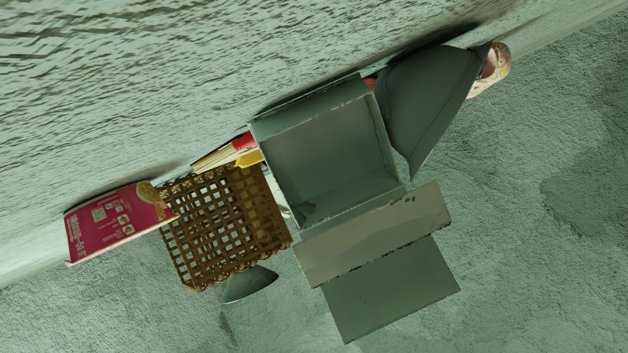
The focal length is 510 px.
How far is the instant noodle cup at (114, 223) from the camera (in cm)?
80.0
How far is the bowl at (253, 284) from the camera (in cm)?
112.5
